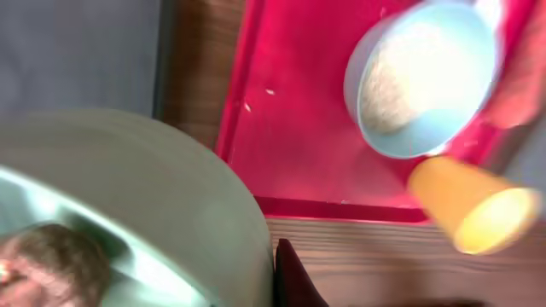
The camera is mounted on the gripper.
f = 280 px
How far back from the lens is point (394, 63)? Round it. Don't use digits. Twenty-four centimetres
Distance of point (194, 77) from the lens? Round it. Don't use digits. Twenty-one centimetres
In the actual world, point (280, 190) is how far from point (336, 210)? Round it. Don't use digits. Seven centimetres
